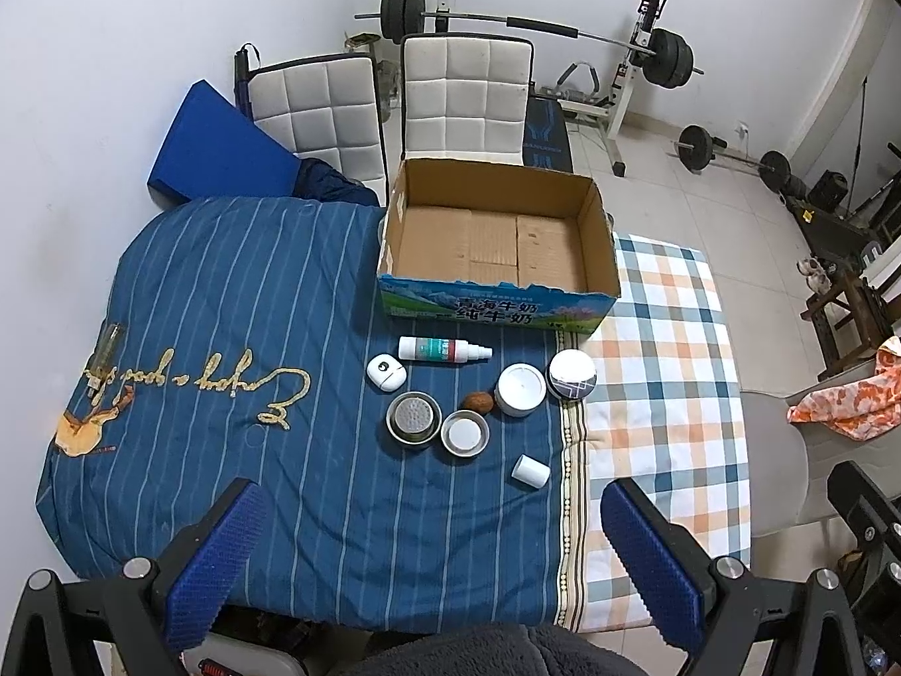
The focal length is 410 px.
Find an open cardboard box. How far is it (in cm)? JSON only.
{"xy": [500, 243], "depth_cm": 67.9}
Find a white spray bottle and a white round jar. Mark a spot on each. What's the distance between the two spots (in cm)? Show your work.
White spray bottle: at (443, 350), depth ≈ 57.3 cm
White round jar: at (521, 390), depth ≈ 54.1 cm
Gap in the image plane ≈ 11.7 cm
Depth gap = 57.3 - 54.1 = 3.2 cm
Straight-line distance = √(gap in the image plane² + depth gap²) = √(11.7² + 3.2²) = 12.1 cm
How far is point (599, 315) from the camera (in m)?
0.555
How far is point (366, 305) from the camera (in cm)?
62.8
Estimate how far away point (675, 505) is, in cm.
49.8
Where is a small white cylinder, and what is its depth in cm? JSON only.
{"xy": [531, 472], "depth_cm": 50.2}
